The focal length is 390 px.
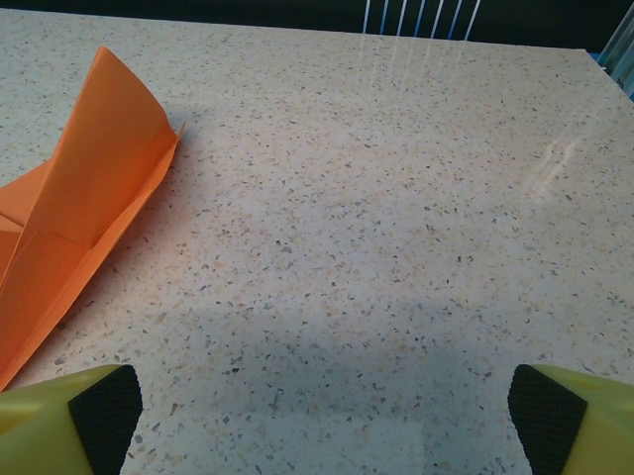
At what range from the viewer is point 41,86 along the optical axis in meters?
0.293

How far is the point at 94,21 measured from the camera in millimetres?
370

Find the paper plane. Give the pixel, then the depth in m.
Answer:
(84, 219), 0.188 m

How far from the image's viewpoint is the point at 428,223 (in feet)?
0.749

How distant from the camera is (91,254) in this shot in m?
0.190

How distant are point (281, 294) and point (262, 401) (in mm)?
52

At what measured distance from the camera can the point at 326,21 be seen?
1.340 ft

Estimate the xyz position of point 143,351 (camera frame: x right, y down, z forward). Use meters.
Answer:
(-0.077, 0.048, 0.169)

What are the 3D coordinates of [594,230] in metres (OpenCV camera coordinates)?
(0.169, -0.007, 0.234)

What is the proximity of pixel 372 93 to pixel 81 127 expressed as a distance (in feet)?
0.717

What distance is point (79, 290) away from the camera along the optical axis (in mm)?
171

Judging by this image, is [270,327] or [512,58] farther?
[512,58]

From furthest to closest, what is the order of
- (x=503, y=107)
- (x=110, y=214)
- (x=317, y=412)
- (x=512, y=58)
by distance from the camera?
(x=512, y=58) → (x=503, y=107) → (x=110, y=214) → (x=317, y=412)

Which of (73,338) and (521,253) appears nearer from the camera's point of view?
(73,338)

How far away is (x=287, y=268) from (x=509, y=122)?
0.733 ft

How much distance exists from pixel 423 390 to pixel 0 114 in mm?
325

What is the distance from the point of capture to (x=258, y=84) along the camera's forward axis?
0.315 metres

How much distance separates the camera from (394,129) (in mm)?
288
